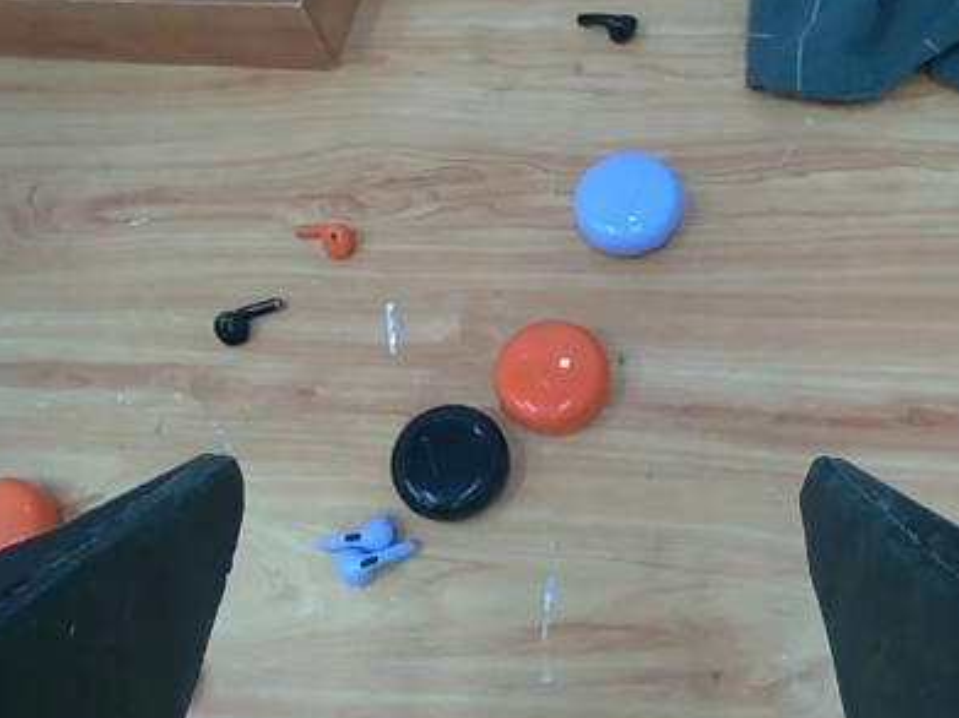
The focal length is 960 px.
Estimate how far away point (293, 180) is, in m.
0.48
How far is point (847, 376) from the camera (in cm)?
39.9
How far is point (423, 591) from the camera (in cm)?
38.7
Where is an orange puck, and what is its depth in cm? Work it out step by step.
Location: (553, 366)
Edge pixels: (494, 377), (609, 377)
Size in pixels = 609 - 494 = 115 px
Actual size ≈ 4.9 cm
Distance from the camera = focal length · actual size / size in pixels = 960 · 4.9 / 115 = 40.9 cm
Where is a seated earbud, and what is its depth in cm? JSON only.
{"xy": [378, 530], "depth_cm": 38.8}
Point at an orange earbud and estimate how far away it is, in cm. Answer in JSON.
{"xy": [334, 236], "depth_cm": 45.9}
